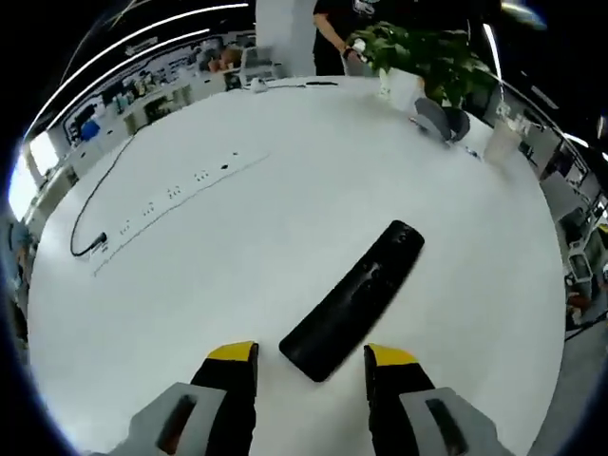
Estimate the true distance between the spot at pixel (464, 260) and the spot at pixel (175, 315). Use centimeters. Just the number.
29.0
Find the depth of the spot at pixel (464, 260). Use centimeters. Just the number.
17.8
Which one is closer up, the spot at pixel (175, 315) or the spot at pixel (296, 217)?
spot at pixel (175, 315)
I want to know how far the spot at pixel (294, 278) is from the camera. Use centimeters. Just the number.
16.0
Range to the spot at pixel (413, 217) (centimeters)? Just the number.
20.7
How far is it from the spot at pixel (416, 128) over to the spot at pixel (296, 217) (centimeters)? Just the number.
40.5
What's the range from the camera to the spot at pixel (416, 128) (centimeters)? Just the number.
37.7
